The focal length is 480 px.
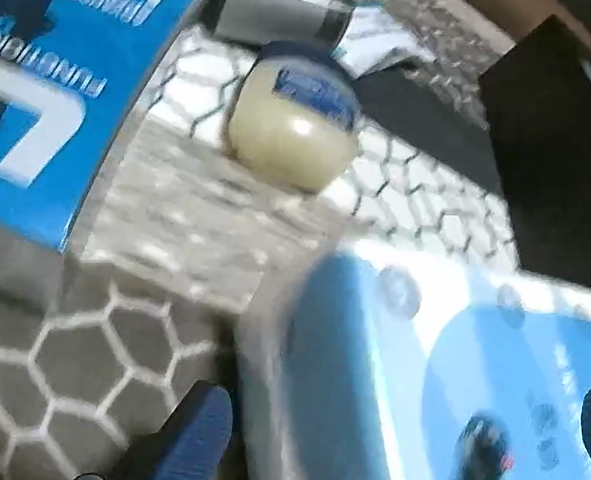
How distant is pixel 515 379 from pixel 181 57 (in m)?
0.246

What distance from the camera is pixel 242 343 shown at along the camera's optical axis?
6.99 inches

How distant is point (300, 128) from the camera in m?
0.235

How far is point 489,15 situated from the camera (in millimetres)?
1058

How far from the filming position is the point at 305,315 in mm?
145

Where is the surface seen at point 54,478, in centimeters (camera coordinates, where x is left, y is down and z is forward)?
(8.9, 7.9, 13.8)

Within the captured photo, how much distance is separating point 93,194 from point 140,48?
0.061m

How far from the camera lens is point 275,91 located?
238 mm

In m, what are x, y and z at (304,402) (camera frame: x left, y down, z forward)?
(-0.002, 0.048, 0.138)

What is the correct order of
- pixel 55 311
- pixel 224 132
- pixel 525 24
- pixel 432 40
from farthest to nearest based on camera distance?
1. pixel 525 24
2. pixel 432 40
3. pixel 224 132
4. pixel 55 311

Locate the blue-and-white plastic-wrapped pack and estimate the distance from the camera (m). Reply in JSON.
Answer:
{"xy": [440, 454], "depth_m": 0.116}

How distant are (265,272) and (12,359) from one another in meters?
0.123

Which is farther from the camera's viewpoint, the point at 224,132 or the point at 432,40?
the point at 432,40

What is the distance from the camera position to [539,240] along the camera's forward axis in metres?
0.333

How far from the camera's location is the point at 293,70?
0.817ft

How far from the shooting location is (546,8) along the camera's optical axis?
3.676 feet

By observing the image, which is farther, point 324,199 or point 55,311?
point 324,199

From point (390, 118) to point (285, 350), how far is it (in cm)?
24.8
